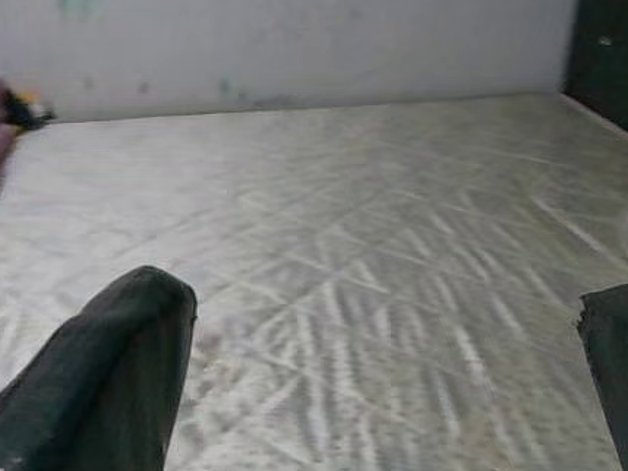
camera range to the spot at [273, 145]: 124.0 centimeters
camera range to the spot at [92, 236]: 93.8 centimeters
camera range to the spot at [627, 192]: 101.2 centimeters
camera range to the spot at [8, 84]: 136.6 centimeters
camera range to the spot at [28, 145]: 127.6 centimeters
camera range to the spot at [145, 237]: 92.7 centimeters
